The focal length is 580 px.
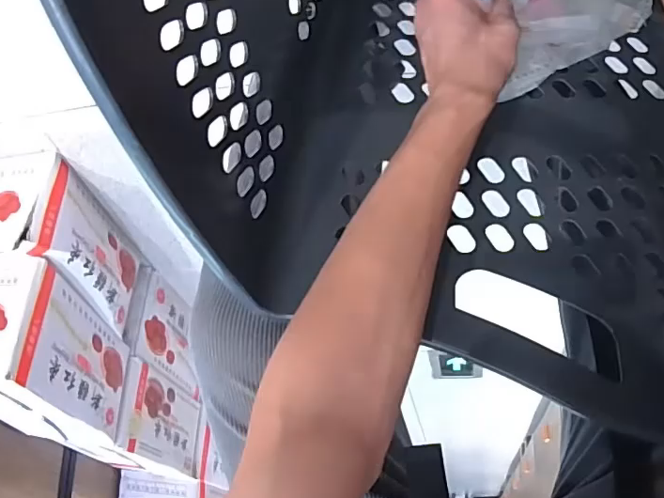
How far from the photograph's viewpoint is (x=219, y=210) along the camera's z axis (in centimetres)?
37.2

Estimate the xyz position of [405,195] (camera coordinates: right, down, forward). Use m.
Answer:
(0.045, -0.033, 0.350)

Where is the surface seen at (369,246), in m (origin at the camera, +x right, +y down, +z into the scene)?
(0.022, -0.001, 0.339)

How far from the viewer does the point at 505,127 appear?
49.0 centimetres

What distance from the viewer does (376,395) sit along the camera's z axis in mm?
310

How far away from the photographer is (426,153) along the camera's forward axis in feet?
1.192

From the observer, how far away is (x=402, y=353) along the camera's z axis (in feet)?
1.082

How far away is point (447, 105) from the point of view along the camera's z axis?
381 millimetres

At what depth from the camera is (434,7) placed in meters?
0.390

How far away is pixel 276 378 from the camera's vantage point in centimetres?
30.4

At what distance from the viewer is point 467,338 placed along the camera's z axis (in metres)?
0.409

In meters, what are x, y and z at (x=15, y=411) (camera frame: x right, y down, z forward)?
(-0.857, 0.417, 1.321)
